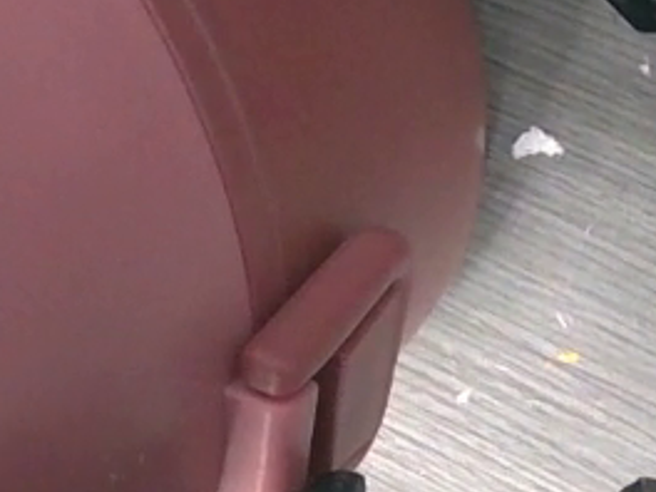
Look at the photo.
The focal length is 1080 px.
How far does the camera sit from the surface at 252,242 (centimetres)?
About 13.1 cm.
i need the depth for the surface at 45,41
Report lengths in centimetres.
Roughly 11.3 cm.
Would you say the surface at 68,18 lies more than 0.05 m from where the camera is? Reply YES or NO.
YES
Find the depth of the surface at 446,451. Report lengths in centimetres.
Estimated at 25.1 cm.
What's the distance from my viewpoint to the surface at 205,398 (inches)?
The camera is 4.9 in from the surface at 205,398.
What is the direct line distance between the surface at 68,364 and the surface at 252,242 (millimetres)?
Approximately 29 mm.
